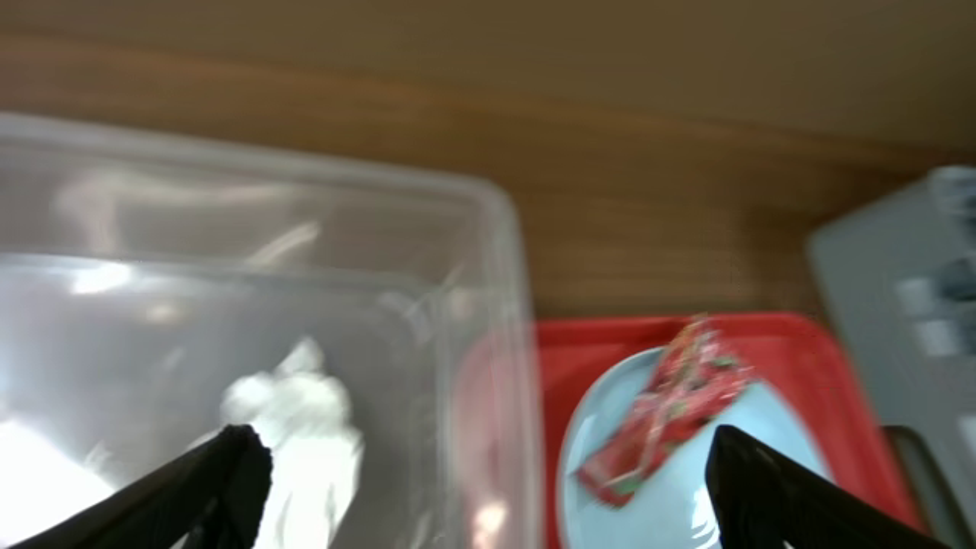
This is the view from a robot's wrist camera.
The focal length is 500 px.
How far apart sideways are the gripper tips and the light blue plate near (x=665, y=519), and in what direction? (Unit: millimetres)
Right by 103 millimetres

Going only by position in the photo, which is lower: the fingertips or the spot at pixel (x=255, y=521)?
The spot at pixel (x=255, y=521)

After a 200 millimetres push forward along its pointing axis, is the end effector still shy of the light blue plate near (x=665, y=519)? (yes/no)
No

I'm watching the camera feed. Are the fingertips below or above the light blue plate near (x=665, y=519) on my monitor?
Above

